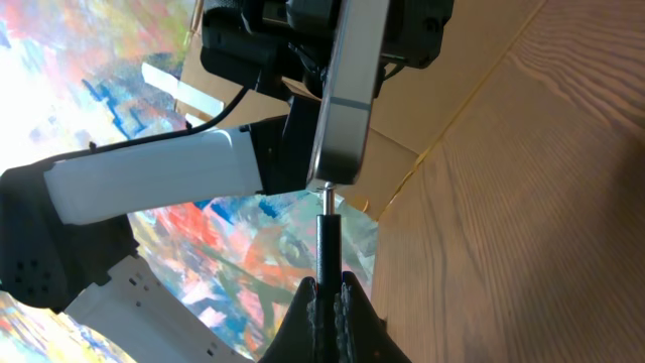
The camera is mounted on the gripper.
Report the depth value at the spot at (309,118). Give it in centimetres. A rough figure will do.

Looks like 23 cm.

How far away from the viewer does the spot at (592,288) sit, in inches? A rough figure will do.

The depth is 9 in.

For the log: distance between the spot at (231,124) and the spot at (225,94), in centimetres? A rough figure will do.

Around 7 cm.

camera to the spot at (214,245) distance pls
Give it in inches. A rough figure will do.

Somewhere near 42 in.

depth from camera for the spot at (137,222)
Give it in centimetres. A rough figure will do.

110 cm or so.

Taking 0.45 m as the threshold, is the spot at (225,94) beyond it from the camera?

yes

